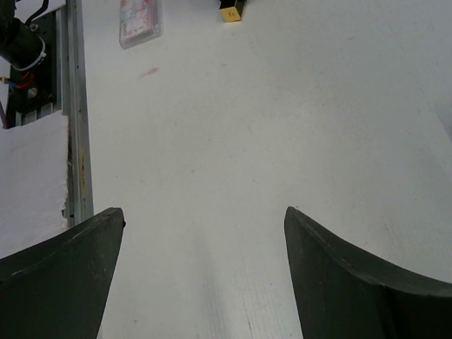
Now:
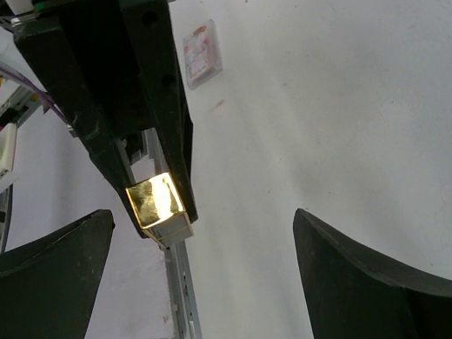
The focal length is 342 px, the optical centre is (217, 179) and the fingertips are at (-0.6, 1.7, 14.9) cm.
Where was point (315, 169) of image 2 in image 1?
[242, 156]
